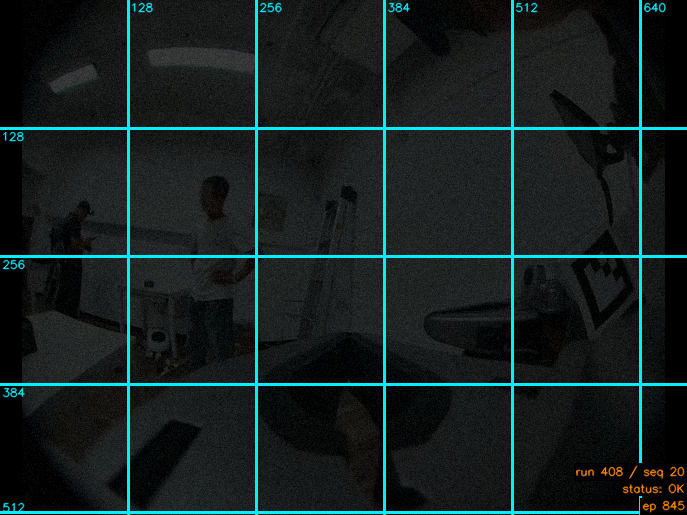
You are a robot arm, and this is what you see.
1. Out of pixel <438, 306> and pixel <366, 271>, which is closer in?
Closer: pixel <438, 306>
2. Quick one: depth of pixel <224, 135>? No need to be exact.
Close to 1.8 m.
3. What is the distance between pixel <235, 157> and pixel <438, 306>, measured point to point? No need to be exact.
My estimate is 3.0 m.
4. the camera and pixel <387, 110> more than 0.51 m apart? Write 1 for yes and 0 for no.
1
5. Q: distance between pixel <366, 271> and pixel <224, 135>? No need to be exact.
roughly 3.0 m
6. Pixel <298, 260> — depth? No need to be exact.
Depth: 2.4 m.
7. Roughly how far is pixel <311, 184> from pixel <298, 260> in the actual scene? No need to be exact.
Best guess: 1.3 m.
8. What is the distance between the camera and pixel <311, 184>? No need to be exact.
About 2.6 m from the camera.
